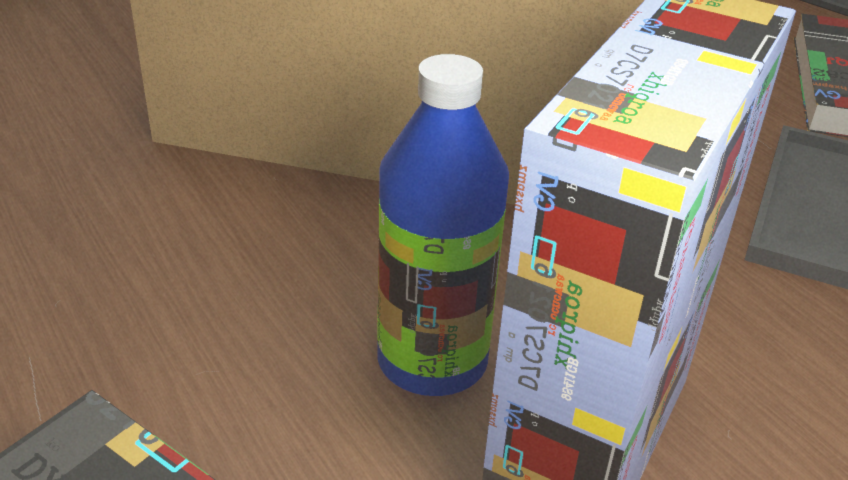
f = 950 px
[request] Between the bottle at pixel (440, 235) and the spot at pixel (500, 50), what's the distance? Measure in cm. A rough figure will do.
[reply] 20
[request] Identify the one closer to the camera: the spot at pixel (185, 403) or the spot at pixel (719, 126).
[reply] spot at pixel (719, 126)
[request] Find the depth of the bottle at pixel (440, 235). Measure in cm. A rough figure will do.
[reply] 47
